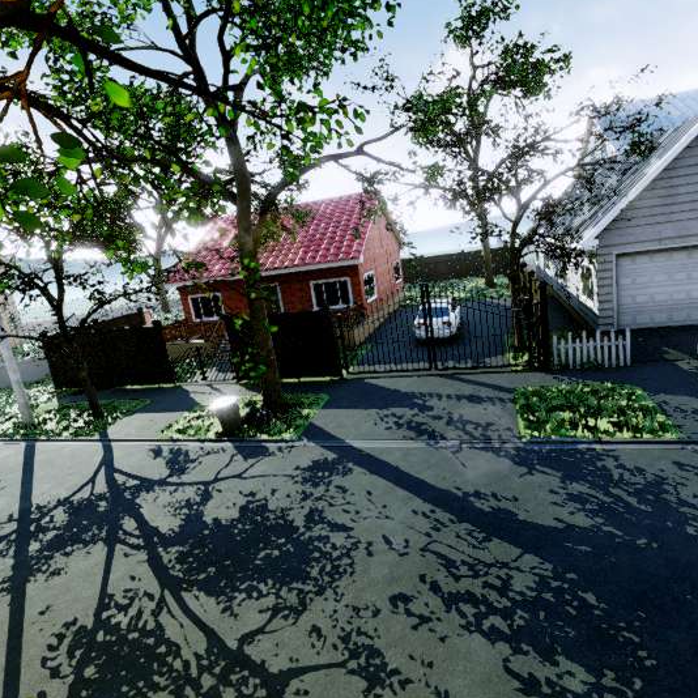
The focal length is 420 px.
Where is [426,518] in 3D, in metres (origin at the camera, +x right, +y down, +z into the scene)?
(1.32, 2.81, 7.13)

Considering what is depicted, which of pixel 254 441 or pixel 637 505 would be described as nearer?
pixel 637 505

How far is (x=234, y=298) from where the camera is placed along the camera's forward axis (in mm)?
21424

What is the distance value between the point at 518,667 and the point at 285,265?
17.0 metres

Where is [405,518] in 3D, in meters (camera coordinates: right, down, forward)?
(0.98, 2.84, 7.22)

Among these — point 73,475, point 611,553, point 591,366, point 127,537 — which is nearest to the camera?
point 611,553

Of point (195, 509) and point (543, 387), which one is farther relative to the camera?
point (543, 387)

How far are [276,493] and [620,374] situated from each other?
9.51 m

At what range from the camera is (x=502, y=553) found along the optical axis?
6118mm

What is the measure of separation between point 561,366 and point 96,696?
12.2 metres

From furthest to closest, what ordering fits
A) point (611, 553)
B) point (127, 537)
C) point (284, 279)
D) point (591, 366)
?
point (284, 279), point (591, 366), point (127, 537), point (611, 553)

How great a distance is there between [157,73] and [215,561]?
687 centimetres

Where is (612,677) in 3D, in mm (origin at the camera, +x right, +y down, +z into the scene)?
(2683, 3325, 4345)

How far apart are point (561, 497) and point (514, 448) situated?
1.77 m

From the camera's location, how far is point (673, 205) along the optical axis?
11.7 m

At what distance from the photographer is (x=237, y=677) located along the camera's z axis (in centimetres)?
507

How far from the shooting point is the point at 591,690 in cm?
427

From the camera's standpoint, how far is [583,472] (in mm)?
7610

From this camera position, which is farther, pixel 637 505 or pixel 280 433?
pixel 280 433

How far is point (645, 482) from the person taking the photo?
23.2ft

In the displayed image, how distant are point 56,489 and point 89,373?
9.11 meters

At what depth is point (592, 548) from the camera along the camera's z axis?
593cm

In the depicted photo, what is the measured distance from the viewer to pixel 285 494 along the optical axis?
27.9ft
